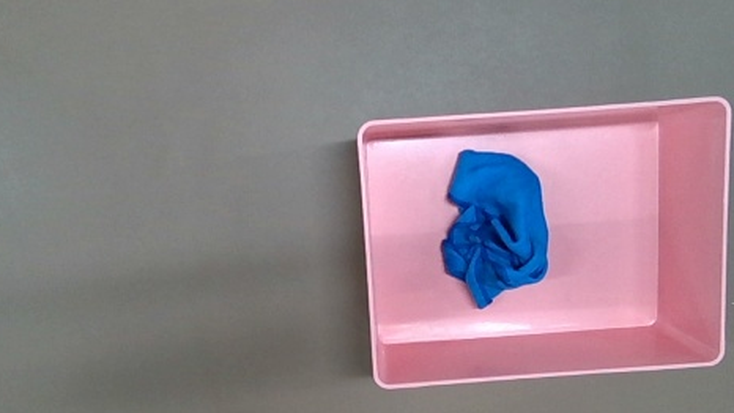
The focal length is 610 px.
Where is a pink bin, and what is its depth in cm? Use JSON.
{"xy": [545, 355], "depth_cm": 59.3}
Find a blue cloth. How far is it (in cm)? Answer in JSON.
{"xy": [496, 223], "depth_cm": 59.6}
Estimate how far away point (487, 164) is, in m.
0.60
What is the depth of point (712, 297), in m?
0.55
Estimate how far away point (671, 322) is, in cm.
61.6
